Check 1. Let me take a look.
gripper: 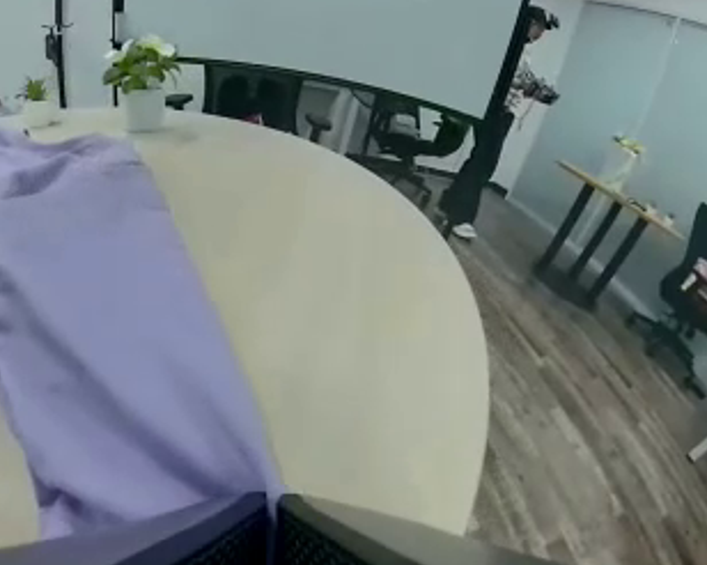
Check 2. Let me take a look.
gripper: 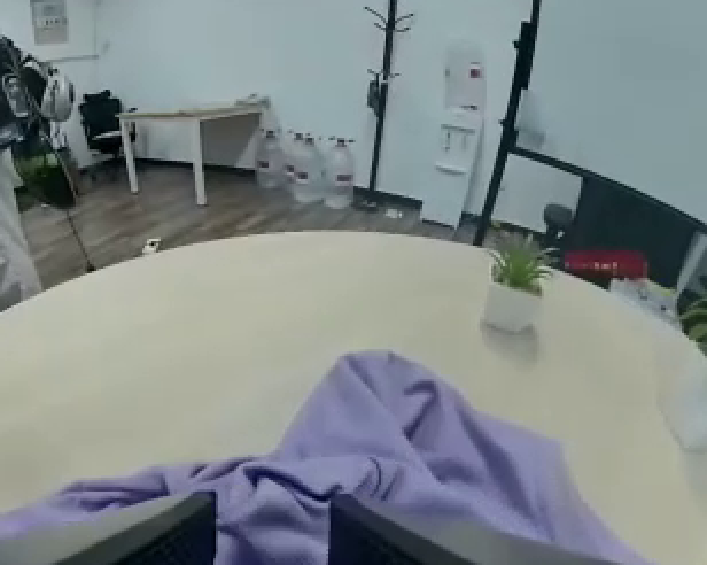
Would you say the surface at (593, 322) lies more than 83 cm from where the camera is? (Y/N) N
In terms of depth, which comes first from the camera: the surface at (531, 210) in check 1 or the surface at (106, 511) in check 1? surface at (106, 511) in check 1
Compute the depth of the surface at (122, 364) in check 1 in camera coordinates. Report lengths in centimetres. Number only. 12.7
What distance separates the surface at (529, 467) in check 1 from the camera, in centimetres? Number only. 106.3
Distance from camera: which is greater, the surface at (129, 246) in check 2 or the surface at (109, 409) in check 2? surface at (129, 246) in check 2
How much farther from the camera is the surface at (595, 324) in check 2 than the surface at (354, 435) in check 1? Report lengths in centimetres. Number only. 21.8
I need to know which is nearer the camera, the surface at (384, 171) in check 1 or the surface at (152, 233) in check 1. surface at (152, 233) in check 1
